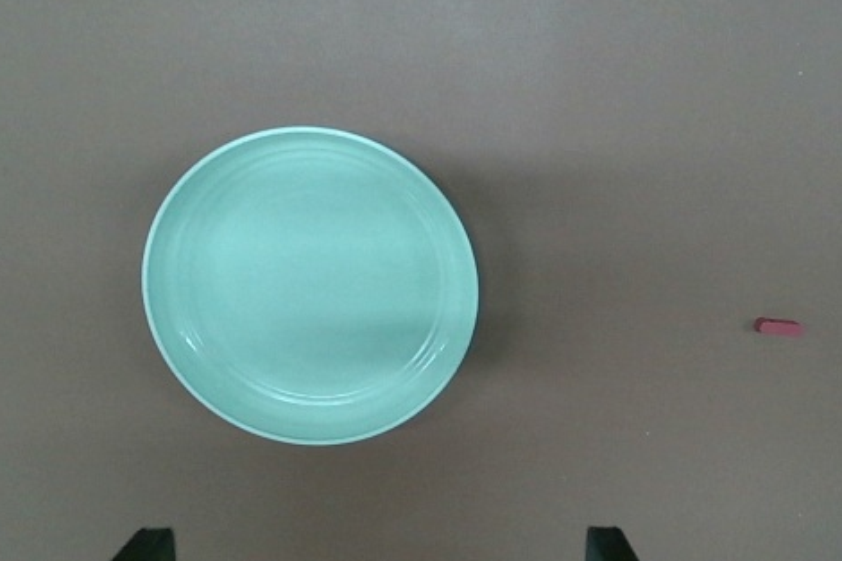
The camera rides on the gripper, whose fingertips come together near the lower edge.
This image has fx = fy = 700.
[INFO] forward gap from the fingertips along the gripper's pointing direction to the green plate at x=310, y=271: 27.3 cm.
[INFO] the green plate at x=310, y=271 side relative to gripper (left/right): Left.
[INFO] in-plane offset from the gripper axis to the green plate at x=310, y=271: 6.2 cm to the left, 4.4 cm up.
